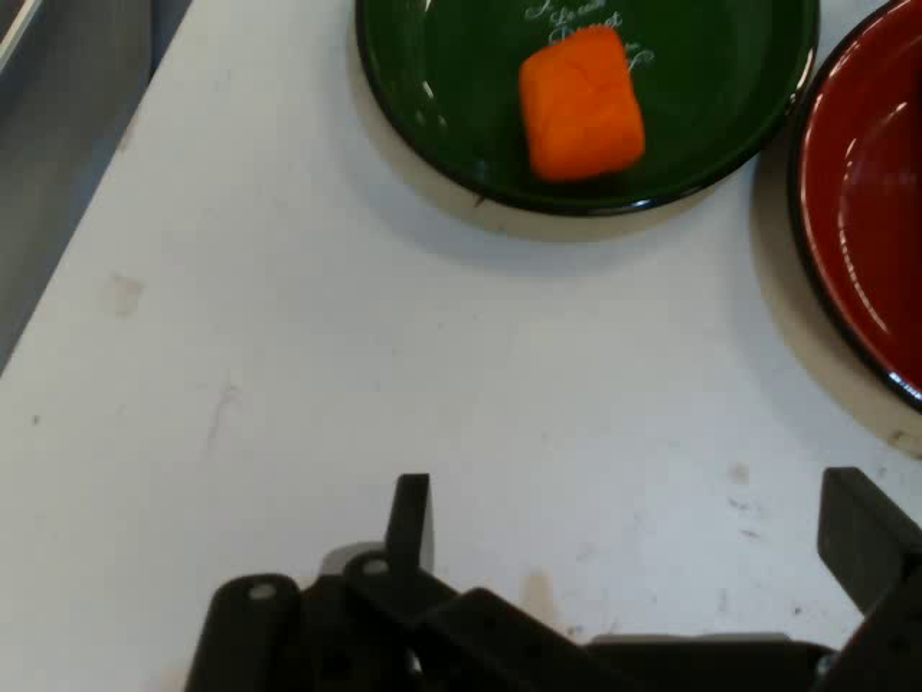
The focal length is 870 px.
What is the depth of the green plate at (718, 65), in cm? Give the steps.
Actual size ≈ 19.0 cm
Edge pixels: (382, 107), (790, 107)
Apparent size = 790 - 382 = 408 px
Depth = focal length × actual size / apparent size = 870 × 19.0 / 408 = 40.5 cm
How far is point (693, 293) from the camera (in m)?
0.419
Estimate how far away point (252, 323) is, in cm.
42.6
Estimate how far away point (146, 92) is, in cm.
46.6
